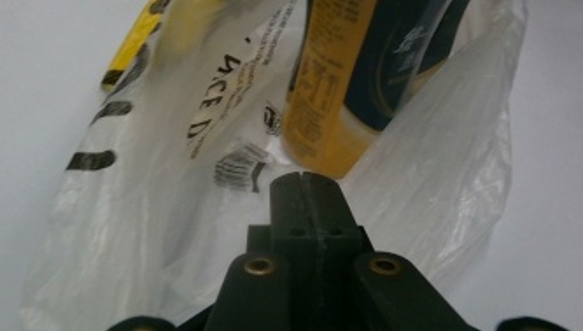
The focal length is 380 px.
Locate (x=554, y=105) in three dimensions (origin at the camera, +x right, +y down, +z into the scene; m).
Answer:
(0.167, -0.038, 0.255)

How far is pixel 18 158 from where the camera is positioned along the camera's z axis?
18.5 cm

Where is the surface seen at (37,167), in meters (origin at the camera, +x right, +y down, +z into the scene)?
(-0.129, 0.001, 0.184)

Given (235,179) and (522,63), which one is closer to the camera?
(235,179)

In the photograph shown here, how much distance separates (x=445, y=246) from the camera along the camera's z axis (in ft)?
0.602

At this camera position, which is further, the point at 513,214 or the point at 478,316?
the point at 513,214

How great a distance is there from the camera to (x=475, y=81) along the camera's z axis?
0.258 m

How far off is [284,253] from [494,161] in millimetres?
179

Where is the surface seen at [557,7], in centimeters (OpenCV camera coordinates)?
(21.4, -12.7, 32.7)

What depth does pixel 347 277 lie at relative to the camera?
78mm

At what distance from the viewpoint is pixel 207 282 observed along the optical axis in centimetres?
15.7

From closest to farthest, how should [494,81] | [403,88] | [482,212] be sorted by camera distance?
1. [403,88]
2. [482,212]
3. [494,81]

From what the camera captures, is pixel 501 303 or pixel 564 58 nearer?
pixel 501 303

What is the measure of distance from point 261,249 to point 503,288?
14.3 cm

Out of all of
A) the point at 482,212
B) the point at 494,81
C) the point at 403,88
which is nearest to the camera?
the point at 403,88

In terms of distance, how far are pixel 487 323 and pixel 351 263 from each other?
0.123m

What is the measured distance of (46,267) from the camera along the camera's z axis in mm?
153

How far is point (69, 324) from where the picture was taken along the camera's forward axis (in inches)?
5.37

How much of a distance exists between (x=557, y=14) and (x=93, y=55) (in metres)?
0.351

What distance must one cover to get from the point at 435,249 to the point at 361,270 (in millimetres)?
124

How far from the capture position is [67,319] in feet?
0.453

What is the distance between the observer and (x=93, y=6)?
0.271 metres

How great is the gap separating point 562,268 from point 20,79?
0.311m
